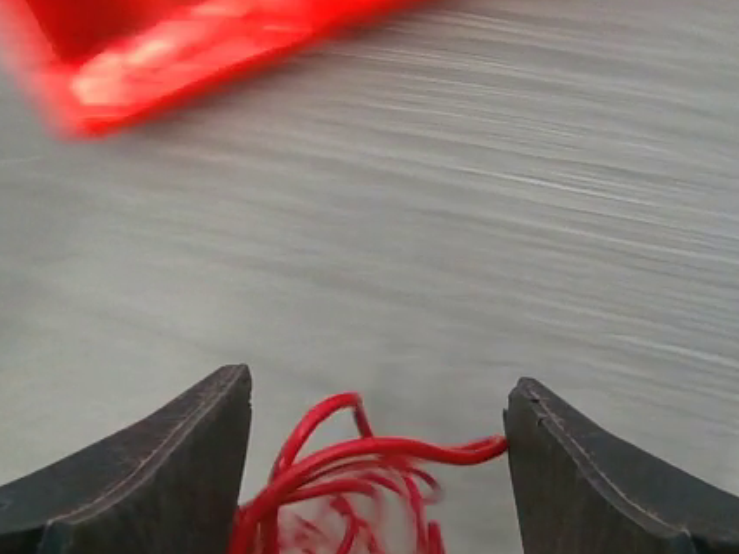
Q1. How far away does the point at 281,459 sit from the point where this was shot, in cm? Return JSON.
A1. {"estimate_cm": 24.5}

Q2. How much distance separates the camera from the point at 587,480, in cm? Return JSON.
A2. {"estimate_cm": 8.8}

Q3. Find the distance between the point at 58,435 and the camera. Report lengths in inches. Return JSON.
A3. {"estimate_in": 10.8}

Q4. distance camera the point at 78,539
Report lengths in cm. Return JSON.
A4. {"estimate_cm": 6.8}

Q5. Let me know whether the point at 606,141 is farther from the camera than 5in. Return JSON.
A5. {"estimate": true}

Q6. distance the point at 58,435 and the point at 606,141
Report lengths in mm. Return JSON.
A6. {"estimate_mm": 246}

